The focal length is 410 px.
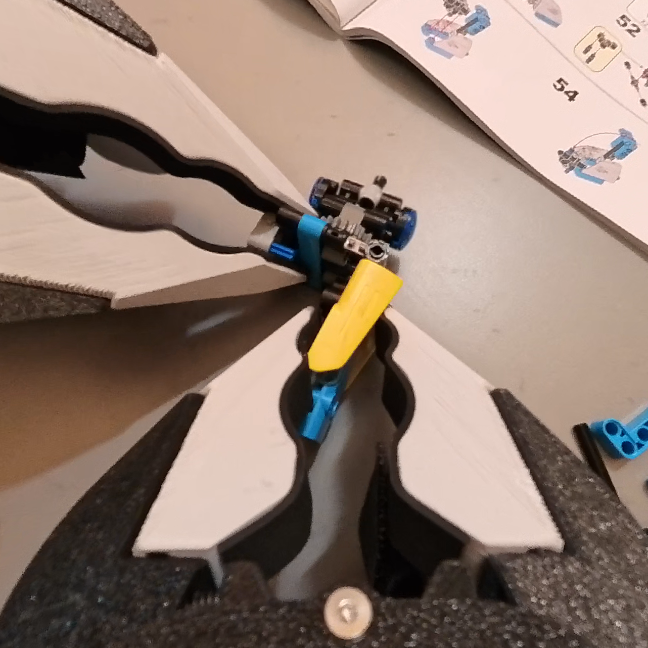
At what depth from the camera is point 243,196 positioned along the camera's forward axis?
13.9 cm

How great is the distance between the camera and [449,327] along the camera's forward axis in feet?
0.525

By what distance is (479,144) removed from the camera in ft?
0.616

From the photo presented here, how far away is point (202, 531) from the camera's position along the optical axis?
0.064 metres

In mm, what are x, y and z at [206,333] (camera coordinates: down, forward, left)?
(5, 165, 45)

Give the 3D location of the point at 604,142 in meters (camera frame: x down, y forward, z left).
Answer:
(-0.082, 0.182, -0.128)

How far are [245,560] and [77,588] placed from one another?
2.3cm

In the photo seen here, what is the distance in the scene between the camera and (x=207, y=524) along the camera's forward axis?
65 mm

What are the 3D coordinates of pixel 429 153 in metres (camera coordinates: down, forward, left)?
(-0.076, 0.187, -0.049)

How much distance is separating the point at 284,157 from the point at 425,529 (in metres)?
0.169

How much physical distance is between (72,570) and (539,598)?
0.221 feet

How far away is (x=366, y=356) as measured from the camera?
14.8 cm

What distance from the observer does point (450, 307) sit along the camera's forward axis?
0.535 ft

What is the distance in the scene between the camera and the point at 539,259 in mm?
168

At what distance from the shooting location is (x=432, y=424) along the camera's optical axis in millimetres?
83
